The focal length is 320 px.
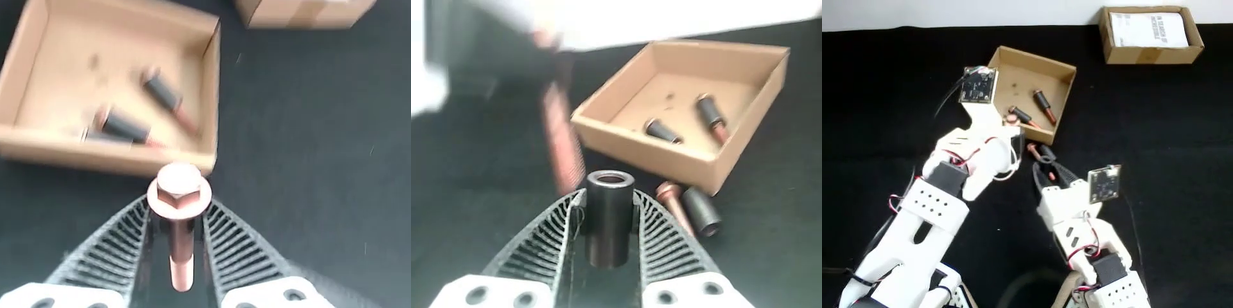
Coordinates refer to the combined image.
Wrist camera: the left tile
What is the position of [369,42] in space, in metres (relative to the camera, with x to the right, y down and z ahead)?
(0.236, -0.161, 0.457)

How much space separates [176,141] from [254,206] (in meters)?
0.09

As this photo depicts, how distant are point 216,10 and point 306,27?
0.13 metres

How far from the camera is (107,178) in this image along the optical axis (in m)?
0.25

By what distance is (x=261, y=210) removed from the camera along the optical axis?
29.0 centimetres

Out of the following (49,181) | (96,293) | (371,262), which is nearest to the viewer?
(96,293)

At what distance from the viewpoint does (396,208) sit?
1.156ft

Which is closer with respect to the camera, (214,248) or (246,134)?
(214,248)

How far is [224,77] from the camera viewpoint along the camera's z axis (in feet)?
1.09

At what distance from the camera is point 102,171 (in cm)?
25.2

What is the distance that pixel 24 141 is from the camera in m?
0.21

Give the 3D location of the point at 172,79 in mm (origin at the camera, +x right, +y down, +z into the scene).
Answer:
(-31, -71, 299)

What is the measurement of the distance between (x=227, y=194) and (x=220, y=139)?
0.05 metres

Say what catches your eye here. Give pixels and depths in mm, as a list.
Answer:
- copper bolt [177,196]: 103 mm

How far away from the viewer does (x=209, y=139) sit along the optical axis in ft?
0.89

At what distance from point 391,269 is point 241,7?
32.6 cm

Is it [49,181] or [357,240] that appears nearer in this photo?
[49,181]

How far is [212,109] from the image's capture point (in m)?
0.28
